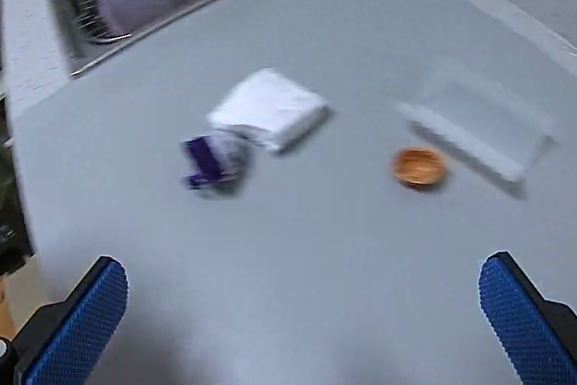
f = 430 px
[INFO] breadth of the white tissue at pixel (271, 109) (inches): 2.8
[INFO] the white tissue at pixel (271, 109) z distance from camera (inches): 12.9
